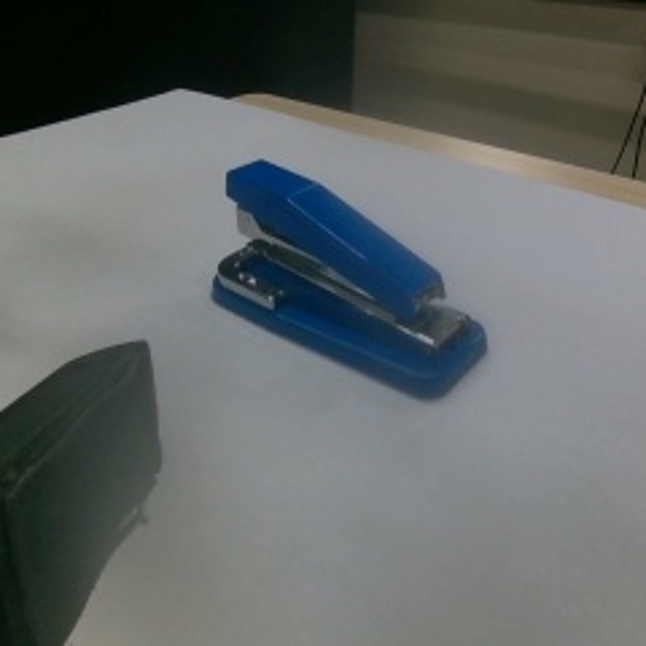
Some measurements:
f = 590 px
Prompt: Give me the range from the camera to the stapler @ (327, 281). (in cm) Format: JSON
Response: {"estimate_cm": 25.9}

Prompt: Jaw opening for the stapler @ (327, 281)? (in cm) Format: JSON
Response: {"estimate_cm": 5.9}

